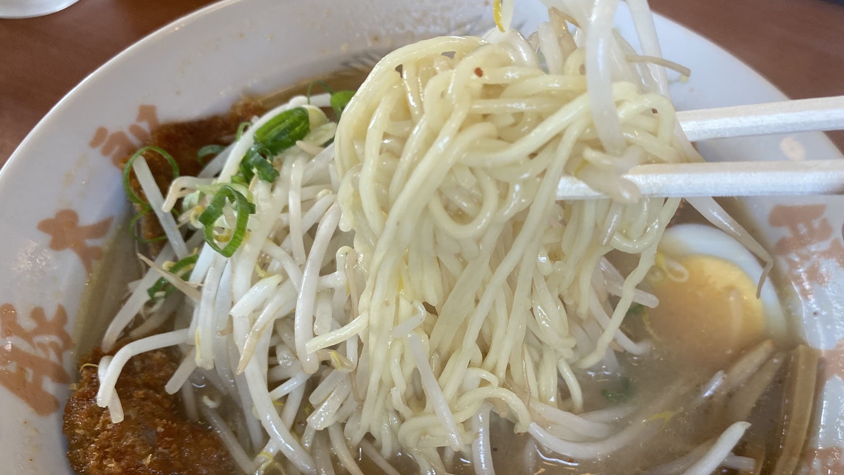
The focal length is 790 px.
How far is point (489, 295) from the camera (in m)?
0.165
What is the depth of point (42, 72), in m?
0.250
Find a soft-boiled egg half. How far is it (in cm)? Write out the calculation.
Location: (710, 296)
Opposite edges: (663, 235), (747, 347)
Size in the image = sqrt((747 - 663)^2 + (347 - 235)^2) = 140 px
True size: about 3.9 cm
Distance = focal length * true size / size in the image = 790 * 3.9 / 140 = 22.0 cm
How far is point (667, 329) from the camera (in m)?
0.224
